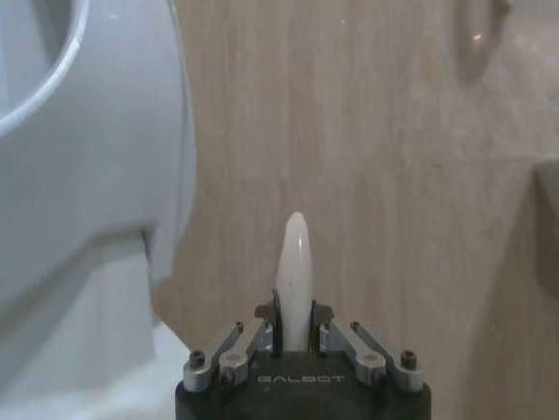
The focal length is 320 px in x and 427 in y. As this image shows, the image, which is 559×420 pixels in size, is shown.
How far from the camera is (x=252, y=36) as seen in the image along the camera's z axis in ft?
1.839

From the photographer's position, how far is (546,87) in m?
0.416

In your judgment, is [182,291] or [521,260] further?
[182,291]

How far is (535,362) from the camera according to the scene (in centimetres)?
43.4

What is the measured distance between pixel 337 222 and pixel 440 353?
0.218 meters

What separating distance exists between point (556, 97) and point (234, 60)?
48.7cm

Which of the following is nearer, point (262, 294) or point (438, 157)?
point (438, 157)

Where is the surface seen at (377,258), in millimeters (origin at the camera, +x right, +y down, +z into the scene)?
(157, 58, 504)

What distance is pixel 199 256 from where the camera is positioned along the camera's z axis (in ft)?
2.038

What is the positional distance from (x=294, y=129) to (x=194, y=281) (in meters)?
0.299

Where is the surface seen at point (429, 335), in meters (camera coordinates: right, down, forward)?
(0.231, 0.146, 0.482)

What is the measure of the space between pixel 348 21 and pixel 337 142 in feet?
0.469

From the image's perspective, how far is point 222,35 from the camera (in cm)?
58.1

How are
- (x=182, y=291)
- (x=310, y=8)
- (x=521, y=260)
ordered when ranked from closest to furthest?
(x=521, y=260)
(x=310, y=8)
(x=182, y=291)

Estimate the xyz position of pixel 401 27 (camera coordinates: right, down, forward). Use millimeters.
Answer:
(184, -206, 474)

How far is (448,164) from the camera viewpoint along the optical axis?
1.514 ft

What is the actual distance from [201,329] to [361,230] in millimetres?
347

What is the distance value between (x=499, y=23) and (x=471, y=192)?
17.7 cm

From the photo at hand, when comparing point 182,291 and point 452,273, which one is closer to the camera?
point 452,273

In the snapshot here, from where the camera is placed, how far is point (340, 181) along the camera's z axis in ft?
1.702

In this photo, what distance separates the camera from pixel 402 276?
492mm

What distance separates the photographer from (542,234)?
1.393ft

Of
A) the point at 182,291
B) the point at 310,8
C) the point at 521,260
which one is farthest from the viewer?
the point at 182,291
